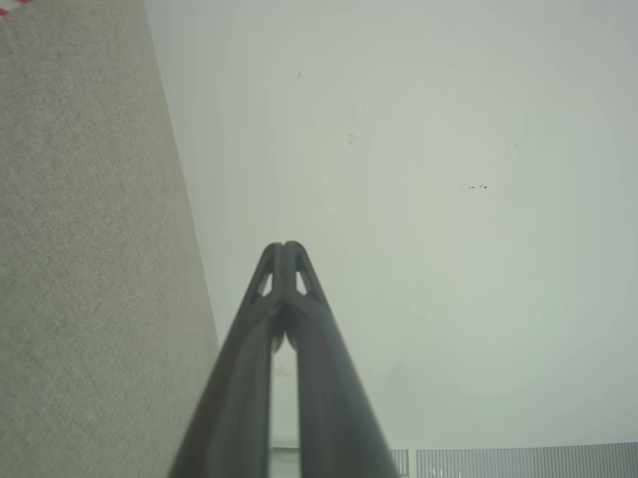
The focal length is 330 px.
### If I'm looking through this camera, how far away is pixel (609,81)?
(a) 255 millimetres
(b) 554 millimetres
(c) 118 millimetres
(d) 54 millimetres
(b)

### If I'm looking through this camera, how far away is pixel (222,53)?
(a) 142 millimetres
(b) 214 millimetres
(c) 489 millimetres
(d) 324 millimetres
(c)

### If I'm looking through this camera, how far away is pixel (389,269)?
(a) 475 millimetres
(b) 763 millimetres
(b)

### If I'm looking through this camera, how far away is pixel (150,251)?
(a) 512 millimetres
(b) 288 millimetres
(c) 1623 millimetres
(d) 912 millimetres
(b)

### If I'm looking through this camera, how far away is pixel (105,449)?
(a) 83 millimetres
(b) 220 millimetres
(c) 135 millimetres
(b)

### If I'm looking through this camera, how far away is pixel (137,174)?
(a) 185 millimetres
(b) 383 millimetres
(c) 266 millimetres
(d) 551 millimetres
(c)

